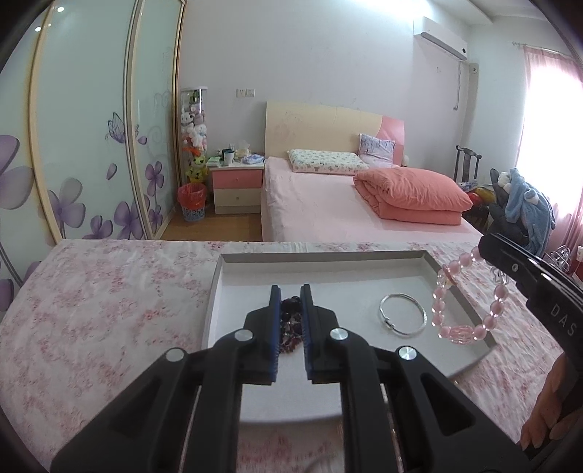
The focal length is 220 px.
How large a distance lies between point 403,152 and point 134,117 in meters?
2.626

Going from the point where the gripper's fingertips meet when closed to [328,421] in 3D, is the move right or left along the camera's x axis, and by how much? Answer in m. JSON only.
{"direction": "right", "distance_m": 0.033}

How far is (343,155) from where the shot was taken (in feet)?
6.317

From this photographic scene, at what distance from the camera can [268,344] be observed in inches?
2.89

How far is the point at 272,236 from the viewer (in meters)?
1.073

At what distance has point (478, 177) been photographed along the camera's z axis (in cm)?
195.5

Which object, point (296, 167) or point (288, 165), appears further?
point (288, 165)

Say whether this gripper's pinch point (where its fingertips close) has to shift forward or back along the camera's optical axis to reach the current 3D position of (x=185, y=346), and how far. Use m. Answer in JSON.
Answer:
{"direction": "forward", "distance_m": 0.067}

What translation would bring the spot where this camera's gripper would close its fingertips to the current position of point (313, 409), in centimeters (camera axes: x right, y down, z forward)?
(2.1, 11.9, 2.4)

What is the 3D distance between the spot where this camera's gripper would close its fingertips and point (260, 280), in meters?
0.166

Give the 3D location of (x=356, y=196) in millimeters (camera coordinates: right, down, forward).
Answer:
(432, -266, 1409)

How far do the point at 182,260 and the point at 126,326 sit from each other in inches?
5.54

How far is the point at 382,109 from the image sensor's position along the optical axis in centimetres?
195.2

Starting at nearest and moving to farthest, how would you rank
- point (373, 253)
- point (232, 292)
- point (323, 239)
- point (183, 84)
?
point (232, 292) → point (373, 253) → point (323, 239) → point (183, 84)

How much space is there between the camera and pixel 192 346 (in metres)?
0.199

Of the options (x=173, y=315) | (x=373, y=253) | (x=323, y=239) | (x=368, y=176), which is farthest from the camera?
(x=368, y=176)

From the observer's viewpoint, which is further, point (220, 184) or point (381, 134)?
point (381, 134)

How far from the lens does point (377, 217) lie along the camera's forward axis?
1.185 metres

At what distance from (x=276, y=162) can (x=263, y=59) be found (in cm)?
104.7

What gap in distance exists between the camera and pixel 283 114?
1.849 meters

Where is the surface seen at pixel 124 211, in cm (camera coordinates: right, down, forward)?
(-103.2, -16.1, 109.9)

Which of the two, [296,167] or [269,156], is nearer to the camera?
[296,167]

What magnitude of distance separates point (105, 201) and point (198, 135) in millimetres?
1088

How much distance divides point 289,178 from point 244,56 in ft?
4.269

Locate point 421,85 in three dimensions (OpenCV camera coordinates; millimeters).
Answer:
(1498, -1744, 1799)

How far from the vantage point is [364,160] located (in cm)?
195.4

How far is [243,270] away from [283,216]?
33.01 inches
